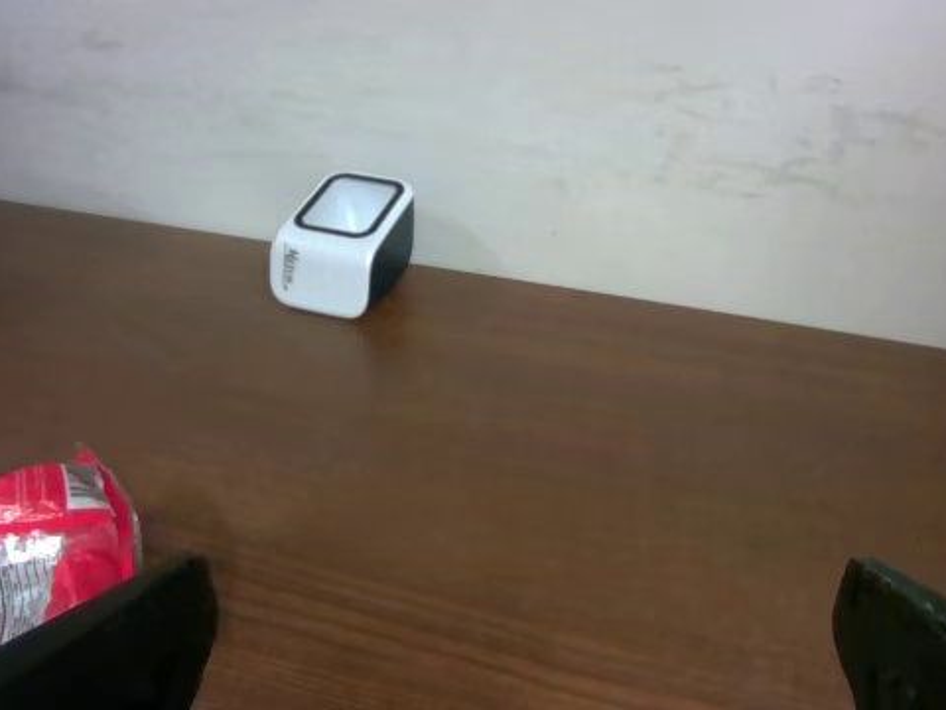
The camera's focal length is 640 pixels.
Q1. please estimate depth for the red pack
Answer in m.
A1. 0.248 m

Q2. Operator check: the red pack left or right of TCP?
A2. left

